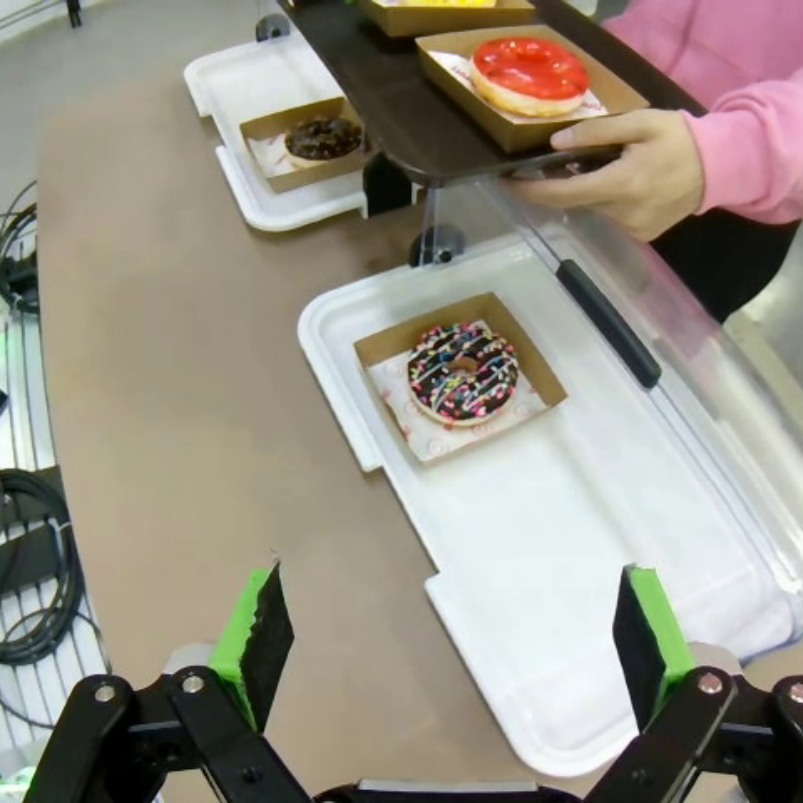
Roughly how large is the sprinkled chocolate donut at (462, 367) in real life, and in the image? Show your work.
Actual size ≈ 9.1 cm
Opposite edges: (409, 374), (517, 374)
Apparent size = 517 - 409 = 108 px
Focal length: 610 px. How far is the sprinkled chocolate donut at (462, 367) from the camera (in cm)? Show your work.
Distance = focal length × actual size / apparent size = 610 × 9.1 / 108 = 51.4 cm
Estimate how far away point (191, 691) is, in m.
0.089
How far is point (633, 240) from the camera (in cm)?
41.2
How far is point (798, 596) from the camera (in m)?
0.276
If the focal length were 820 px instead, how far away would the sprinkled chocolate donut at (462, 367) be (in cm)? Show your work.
Distance = focal length × actual size / apparent size = 820 × 9.1 / 108 = 69.1 cm
